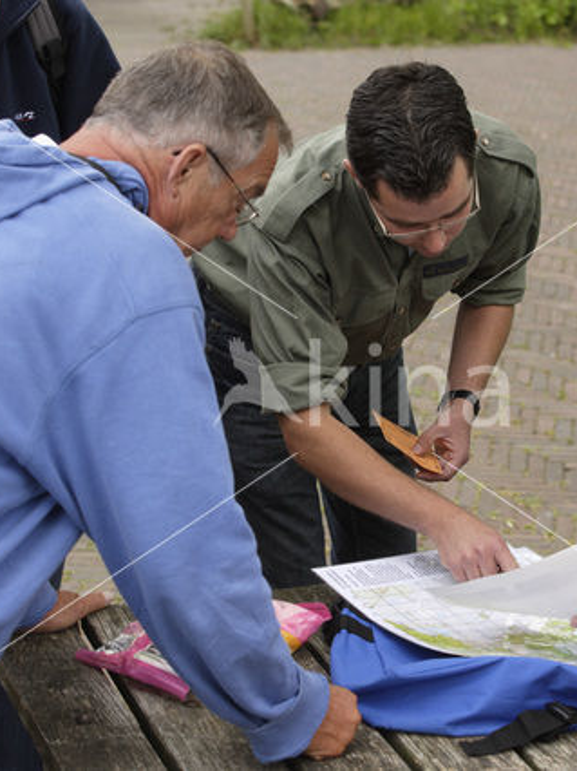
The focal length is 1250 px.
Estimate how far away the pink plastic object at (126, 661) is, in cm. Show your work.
Edges: (77, 651), (190, 695)
Physical size ≈ 22.5 cm
Size in the image = √((190 − 77)² + (695 − 651)²) = 121 px
Distance = focal length × physical size / size in the image = 1250 × 22.5 / 121 = 232.4 cm
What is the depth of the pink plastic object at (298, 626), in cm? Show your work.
Edges: (275, 615), (331, 615)
Physical size ≈ 11.1 cm
Size in the image = 331 − 275 = 56 px
Distance = focal length × physical size / size in the image = 1250 × 11.1 / 56 = 247.8 cm
